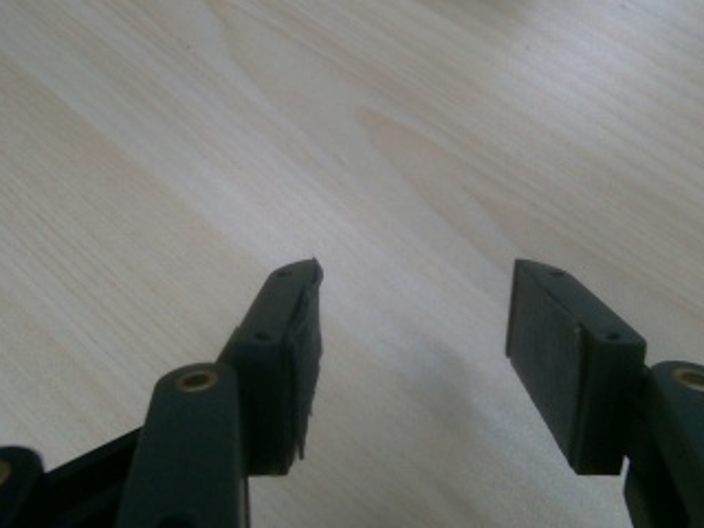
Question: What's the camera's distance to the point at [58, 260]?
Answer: 151 millimetres

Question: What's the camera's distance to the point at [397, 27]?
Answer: 185 millimetres

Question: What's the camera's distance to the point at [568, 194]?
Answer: 159 millimetres

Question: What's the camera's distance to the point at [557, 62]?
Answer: 179 millimetres

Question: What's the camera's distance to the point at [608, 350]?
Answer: 69 millimetres

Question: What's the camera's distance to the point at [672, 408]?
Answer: 60 millimetres

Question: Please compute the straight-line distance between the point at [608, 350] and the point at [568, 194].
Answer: 104 millimetres

